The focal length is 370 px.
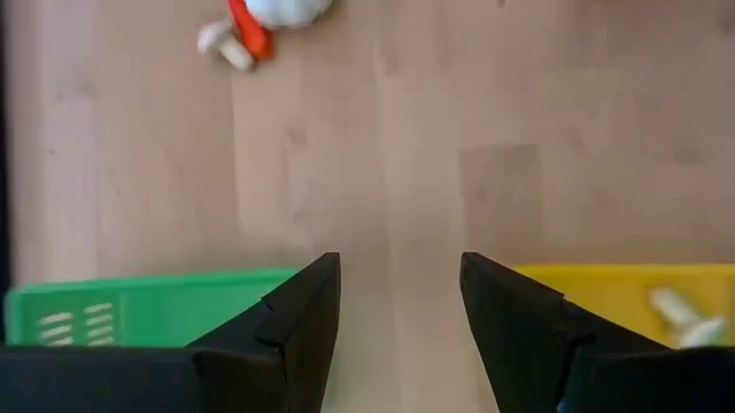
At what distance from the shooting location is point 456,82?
0.778 feet

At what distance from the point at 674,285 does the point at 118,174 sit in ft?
1.184

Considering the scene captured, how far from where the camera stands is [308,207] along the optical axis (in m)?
0.242

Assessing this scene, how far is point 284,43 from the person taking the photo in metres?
0.248

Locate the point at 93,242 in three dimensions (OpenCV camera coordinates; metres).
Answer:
(-0.191, 0.022, 0.254)

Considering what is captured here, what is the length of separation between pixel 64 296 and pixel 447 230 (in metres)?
0.224

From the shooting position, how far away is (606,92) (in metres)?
0.228

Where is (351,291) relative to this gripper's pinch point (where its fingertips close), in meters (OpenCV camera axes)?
(-0.022, 0.033, 0.128)

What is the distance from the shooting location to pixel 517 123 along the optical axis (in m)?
0.233

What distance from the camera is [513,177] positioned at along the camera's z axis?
23.1 cm

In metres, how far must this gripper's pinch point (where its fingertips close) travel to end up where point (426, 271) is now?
0.128

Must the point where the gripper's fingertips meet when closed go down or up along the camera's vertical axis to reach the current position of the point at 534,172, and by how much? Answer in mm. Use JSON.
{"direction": "up", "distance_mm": 42}

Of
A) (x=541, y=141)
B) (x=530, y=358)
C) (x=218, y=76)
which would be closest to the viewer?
(x=530, y=358)

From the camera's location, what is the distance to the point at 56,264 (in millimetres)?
255

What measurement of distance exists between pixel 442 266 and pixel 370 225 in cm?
5.2

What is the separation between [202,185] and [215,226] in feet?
0.096

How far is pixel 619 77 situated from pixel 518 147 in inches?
2.97

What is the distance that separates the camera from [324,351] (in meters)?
0.083

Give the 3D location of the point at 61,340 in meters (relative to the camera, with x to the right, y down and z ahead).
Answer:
(-0.173, 0.073, 0.206)

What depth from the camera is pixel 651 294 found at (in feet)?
0.705

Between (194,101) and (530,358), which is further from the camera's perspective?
(194,101)

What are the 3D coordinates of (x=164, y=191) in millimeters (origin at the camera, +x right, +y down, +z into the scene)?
(-140, -13, 251)

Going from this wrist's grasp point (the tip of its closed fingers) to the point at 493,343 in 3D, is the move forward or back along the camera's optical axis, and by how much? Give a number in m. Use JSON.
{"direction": "back", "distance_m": 0.022}

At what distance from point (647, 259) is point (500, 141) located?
0.113 metres

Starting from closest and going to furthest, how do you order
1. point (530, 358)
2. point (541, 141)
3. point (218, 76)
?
1. point (530, 358)
2. point (541, 141)
3. point (218, 76)

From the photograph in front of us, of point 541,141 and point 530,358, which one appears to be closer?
point 530,358
